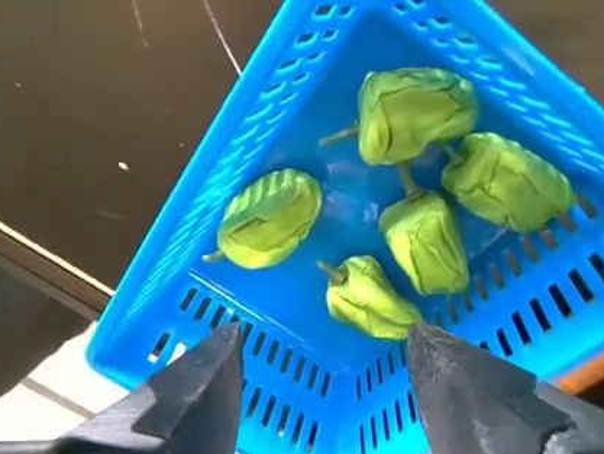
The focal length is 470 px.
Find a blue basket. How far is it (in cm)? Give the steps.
Pixel: (575, 283)
Edge pixels: (206, 137), (585, 359)
Size in pixels = sqrt((585 - 206)^2 + (359 - 137)^2) = 439 px
True size: about 11.8 cm
Distance = focal length * true size / size in pixels = 470 * 11.8 / 439 = 12.6 cm
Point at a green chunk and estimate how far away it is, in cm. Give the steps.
Pixel: (504, 182)
Edge pixels: (459, 154), (553, 215)
Size in pixels = sqrt((553 - 459)^2 + (215 - 154)^2) = 112 px
True size: about 3.5 cm
Distance = focal length * true size / size in pixels = 470 * 3.5 / 112 = 14.7 cm
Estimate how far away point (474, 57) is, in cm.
11.6
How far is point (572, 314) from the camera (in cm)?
13.6
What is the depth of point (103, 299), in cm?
22.8
